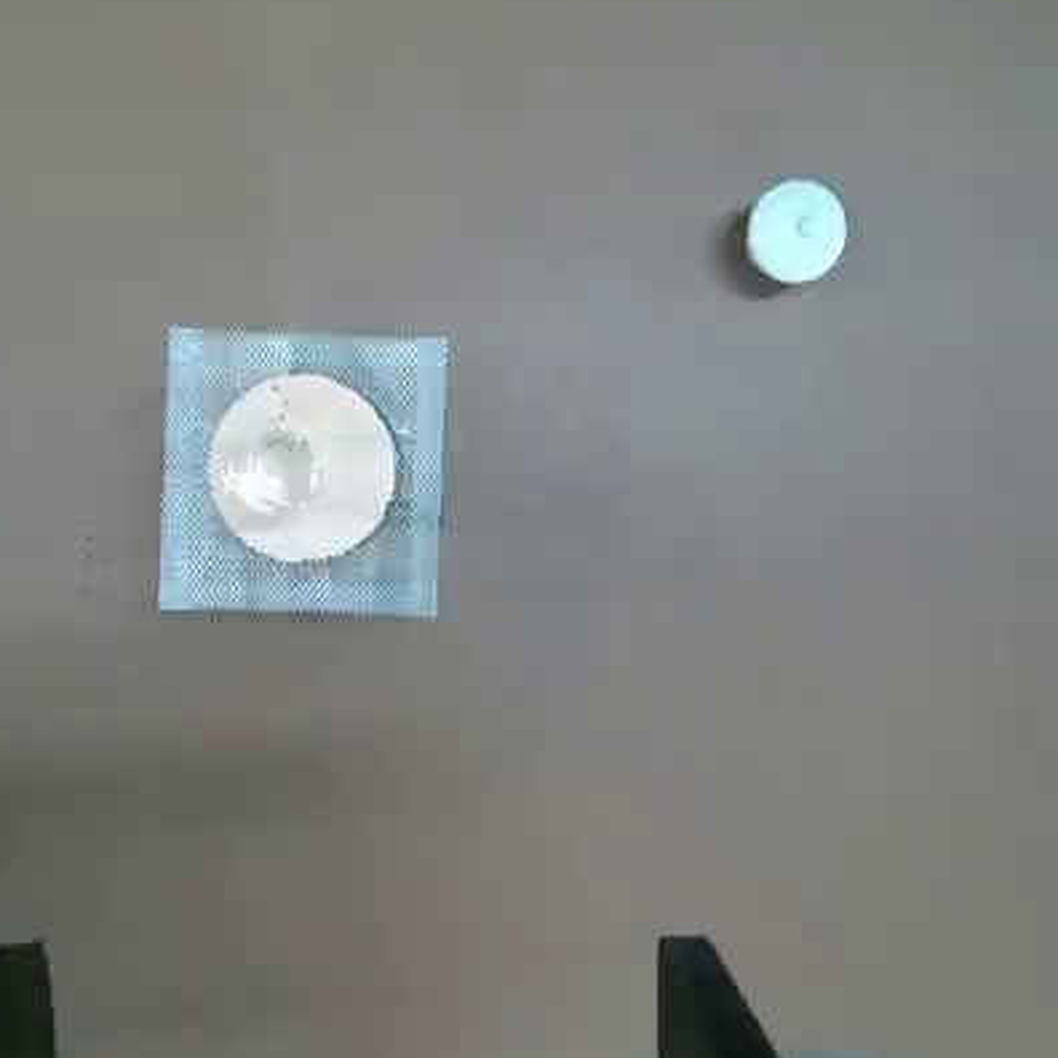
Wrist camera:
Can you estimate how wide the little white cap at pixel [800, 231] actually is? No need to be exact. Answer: ~5 centimeters
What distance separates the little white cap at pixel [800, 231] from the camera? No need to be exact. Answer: ~54 centimeters
